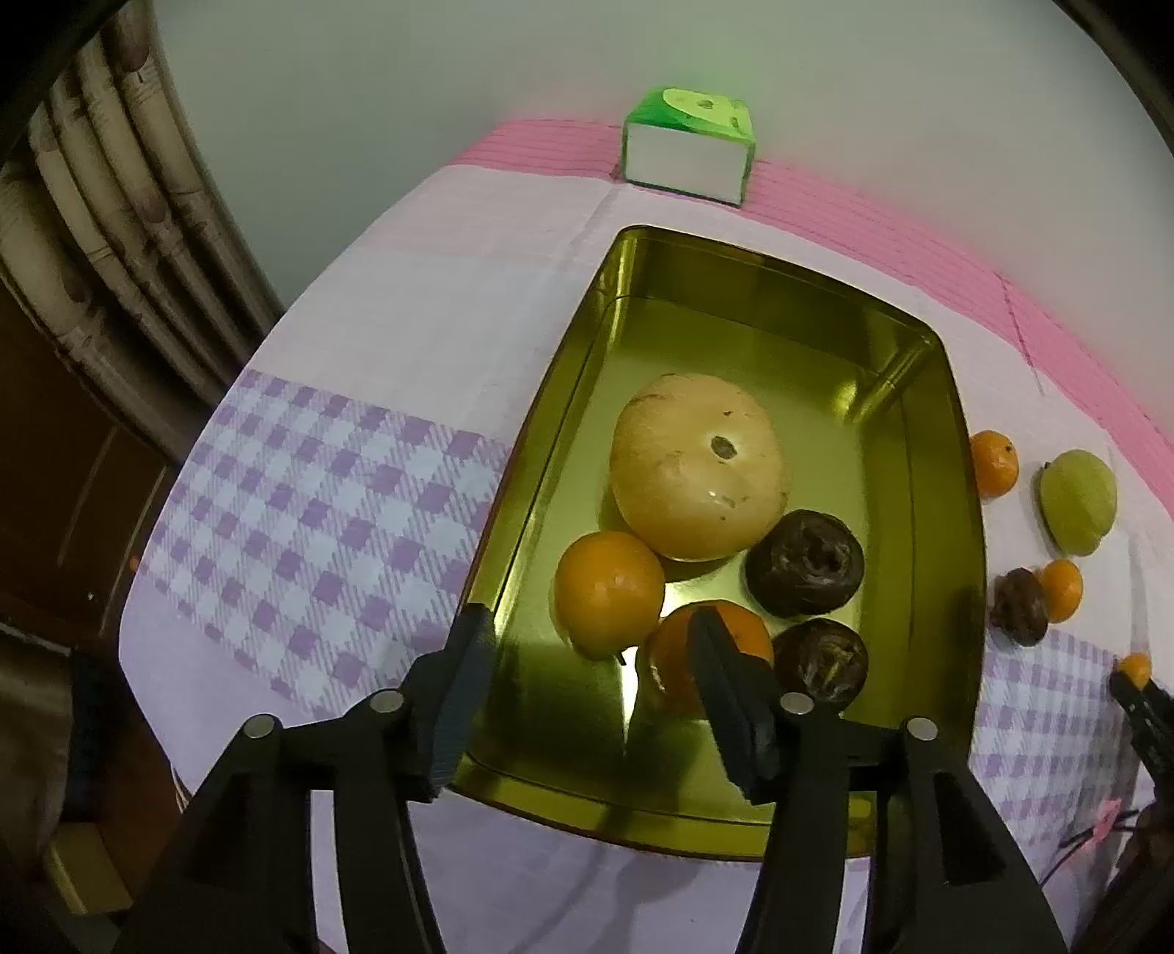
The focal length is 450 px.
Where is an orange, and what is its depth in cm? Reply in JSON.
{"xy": [609, 581], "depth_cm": 13.4}
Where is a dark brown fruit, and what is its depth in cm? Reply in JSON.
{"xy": [808, 564], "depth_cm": 14.6}
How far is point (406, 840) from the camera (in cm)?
4.2
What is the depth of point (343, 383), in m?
0.20
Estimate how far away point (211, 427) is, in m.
0.19
